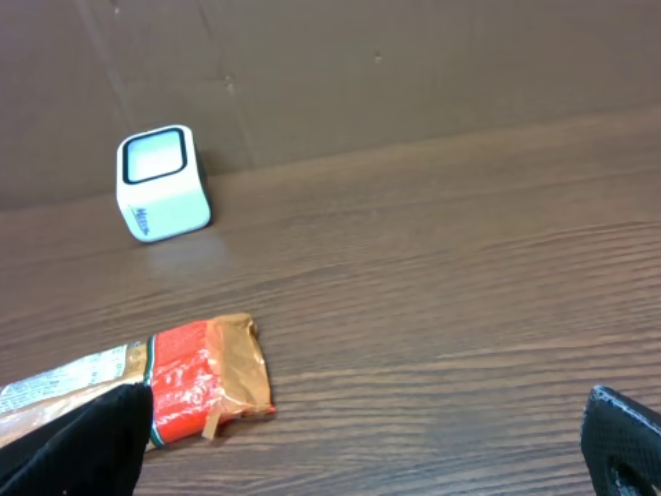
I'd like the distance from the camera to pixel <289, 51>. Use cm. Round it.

The camera is 56 centimeters from pixel <289, 51>.

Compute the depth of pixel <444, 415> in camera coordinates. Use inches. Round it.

Around 11 inches.

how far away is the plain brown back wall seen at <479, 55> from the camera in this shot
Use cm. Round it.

Roughly 55 centimeters from the viewpoint.

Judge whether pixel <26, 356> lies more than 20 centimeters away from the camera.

Yes

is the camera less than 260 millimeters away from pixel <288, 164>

No

